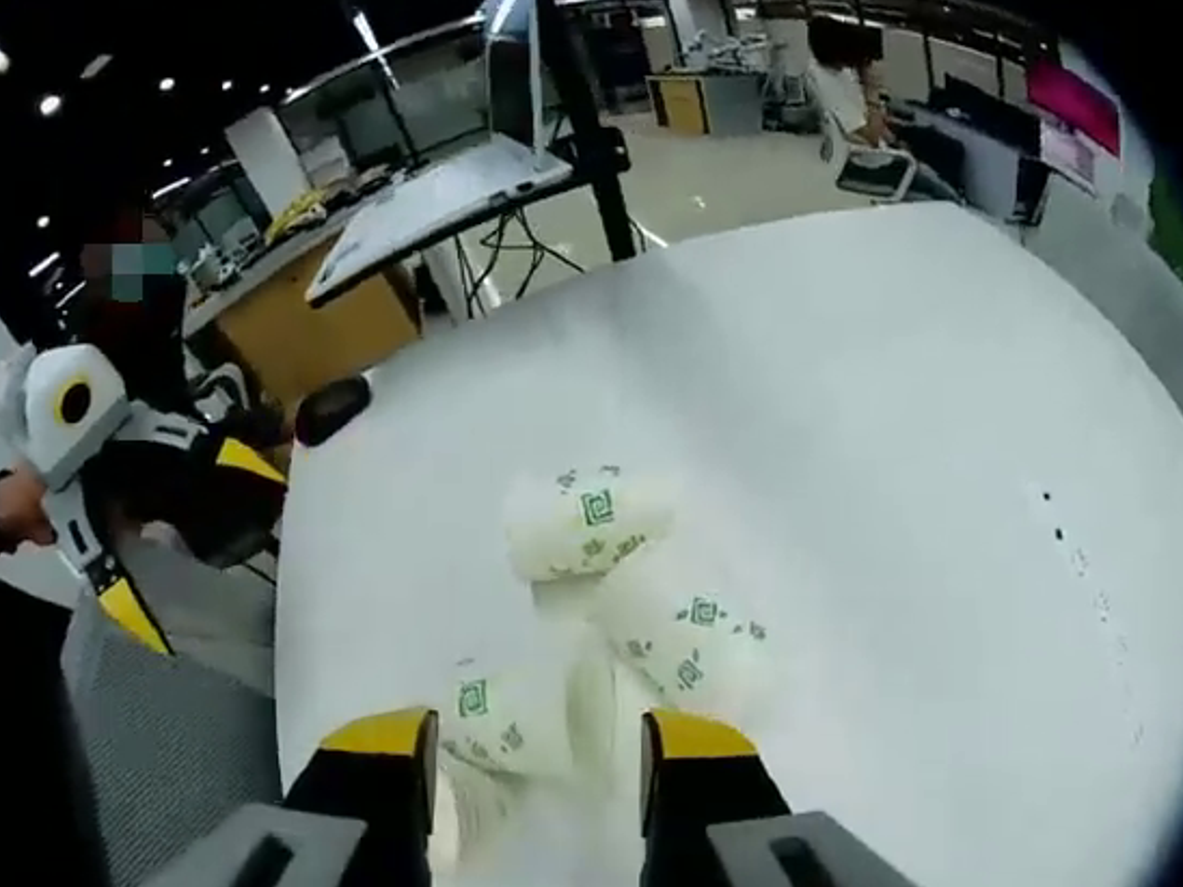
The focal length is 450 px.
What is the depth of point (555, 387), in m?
0.390
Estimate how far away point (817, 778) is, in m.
0.166
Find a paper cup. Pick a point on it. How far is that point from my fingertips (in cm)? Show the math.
Where the fingertips would meet: at (573, 677), depth ≈ 12.8 cm
Paper cup: at (573, 523), depth ≈ 23.8 cm
Forward = object depth − fingertip depth = 23.8 − 12.8 = 11.0 cm
Right of the fingertips ≈ 0.8 cm
Down from the fingertips ≈ -3.9 cm
Total distance = √(forward² + right² + down²) = √(11.0² + 0.8² + (-3.9)²) = 11.7 cm
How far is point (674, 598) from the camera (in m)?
0.191
